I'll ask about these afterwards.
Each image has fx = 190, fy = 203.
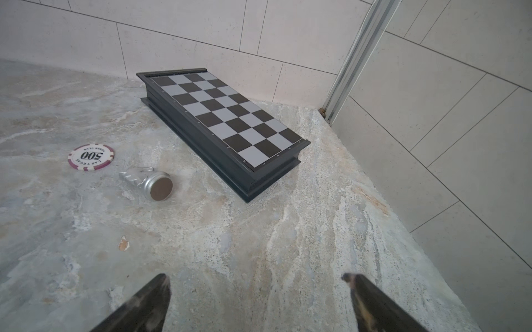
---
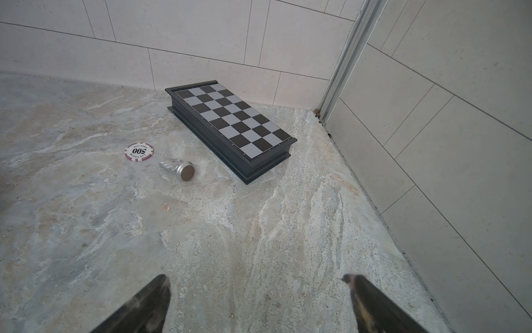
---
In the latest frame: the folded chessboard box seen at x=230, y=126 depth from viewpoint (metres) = 0.34
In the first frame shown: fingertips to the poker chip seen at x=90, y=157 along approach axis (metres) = 0.14
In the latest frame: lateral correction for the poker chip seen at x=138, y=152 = left
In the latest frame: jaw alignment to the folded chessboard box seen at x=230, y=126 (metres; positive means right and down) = [-0.04, -0.01]
